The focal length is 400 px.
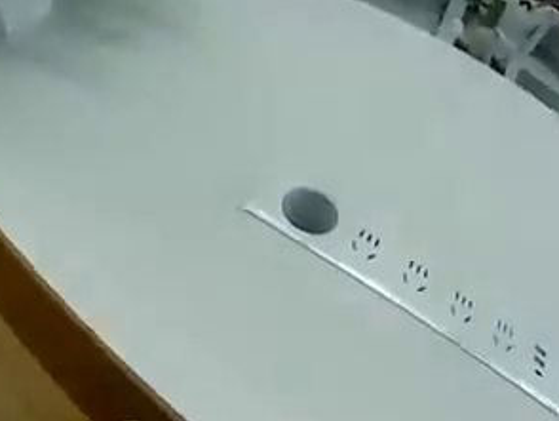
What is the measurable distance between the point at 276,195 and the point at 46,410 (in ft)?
0.676

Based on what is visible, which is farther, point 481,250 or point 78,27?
point 78,27

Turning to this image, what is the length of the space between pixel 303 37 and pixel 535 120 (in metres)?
0.404

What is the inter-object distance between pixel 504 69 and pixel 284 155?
2019mm

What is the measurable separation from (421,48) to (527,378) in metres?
0.536

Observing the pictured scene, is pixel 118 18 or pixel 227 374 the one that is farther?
pixel 118 18

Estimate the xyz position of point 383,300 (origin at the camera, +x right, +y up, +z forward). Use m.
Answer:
(0.069, -0.056, 0.251)

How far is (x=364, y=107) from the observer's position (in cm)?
41.0

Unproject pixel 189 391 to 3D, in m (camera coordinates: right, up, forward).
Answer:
(-0.043, -0.091, 0.184)

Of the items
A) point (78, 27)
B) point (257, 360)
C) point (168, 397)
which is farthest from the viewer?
point (78, 27)

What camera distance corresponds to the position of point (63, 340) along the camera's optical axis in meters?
0.149

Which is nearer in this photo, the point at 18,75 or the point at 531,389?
the point at 531,389

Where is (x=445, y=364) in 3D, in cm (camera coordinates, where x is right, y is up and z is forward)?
(11.1, -9.5, 23.0)

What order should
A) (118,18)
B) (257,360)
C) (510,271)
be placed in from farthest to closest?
(118,18) → (510,271) → (257,360)

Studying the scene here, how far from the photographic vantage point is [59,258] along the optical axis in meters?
0.214

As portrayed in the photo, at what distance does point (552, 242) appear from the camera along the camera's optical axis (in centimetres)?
34.9

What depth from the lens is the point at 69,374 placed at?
0.148m

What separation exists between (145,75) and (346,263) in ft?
0.858

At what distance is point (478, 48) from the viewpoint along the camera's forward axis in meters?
2.049

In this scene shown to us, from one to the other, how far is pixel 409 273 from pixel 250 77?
0.822 ft

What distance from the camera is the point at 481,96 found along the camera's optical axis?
0.543 m

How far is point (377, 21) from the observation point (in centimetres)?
64.4

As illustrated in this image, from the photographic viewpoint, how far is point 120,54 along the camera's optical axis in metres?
0.387
